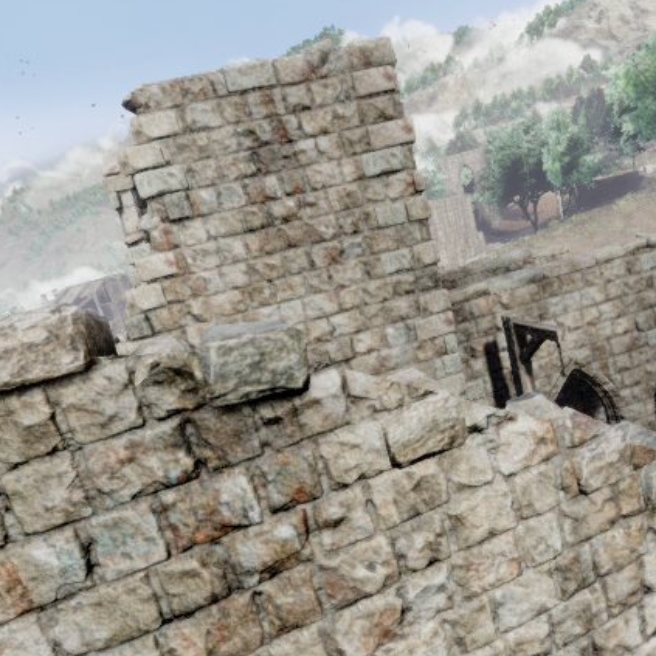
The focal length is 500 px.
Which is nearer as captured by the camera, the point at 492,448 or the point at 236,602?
the point at 236,602

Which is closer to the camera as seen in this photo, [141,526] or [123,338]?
[141,526]

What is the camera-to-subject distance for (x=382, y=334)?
8765 millimetres

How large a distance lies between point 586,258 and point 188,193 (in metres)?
7.86

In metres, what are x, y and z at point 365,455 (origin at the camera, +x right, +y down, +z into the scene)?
(0.30, 0.99, 3.87)

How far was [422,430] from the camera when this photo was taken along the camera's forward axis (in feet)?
12.8

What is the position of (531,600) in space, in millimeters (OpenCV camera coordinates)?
(1875, 2509, 4382)

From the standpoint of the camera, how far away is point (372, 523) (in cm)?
394

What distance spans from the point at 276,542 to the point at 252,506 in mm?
349

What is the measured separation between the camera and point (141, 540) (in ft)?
11.8

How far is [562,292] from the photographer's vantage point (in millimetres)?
10019

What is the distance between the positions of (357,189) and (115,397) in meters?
5.92

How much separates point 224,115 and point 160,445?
6113mm

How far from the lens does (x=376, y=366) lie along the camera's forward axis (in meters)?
8.86

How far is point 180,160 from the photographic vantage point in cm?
810

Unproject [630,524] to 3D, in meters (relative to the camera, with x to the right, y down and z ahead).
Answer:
(2.99, 1.94, 4.58)

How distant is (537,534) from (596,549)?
0.74m

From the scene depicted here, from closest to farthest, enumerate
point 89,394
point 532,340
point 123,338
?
point 89,394, point 532,340, point 123,338

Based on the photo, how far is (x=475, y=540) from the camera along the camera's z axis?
13.7 feet

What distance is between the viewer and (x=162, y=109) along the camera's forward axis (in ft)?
26.1

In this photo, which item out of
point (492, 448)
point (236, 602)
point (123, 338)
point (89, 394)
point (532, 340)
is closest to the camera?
point (89, 394)

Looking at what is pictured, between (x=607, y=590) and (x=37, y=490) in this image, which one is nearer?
(x=37, y=490)

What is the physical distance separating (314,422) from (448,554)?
1.70m
